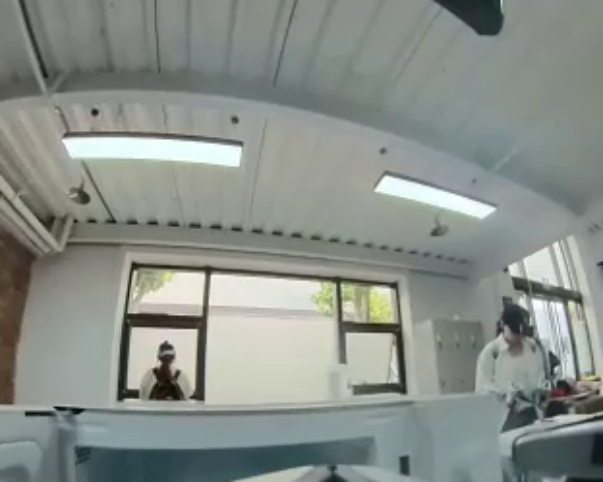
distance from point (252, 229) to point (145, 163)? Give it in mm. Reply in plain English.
The 3D distance between point (252, 229) and point (145, 163) comes to 1283 millimetres.
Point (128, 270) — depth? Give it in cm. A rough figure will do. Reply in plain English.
The distance between the lens and point (128, 270) is 288 centimetres.
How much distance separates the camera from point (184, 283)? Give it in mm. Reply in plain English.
Point (184, 283) sits 3084 millimetres from the camera.
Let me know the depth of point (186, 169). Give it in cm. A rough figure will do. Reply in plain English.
Point (186, 169) is at a depth of 239 centimetres.
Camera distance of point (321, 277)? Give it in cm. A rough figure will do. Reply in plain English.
Point (321, 277) has a depth from the camera of 351 centimetres.
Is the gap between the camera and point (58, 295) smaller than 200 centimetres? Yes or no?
no
